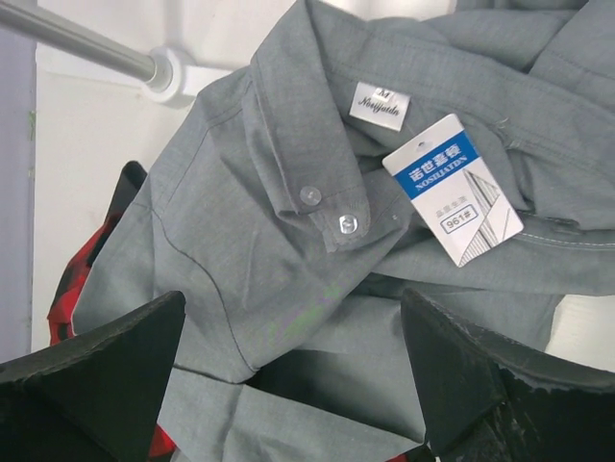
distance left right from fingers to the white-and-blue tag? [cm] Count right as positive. 9.8
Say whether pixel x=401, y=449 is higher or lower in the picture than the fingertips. lower
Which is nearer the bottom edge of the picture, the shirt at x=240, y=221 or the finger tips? the finger tips
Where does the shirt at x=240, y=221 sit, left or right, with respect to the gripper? left
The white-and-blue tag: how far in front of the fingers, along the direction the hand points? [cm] 9.3
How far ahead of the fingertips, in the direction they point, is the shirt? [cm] 9.2
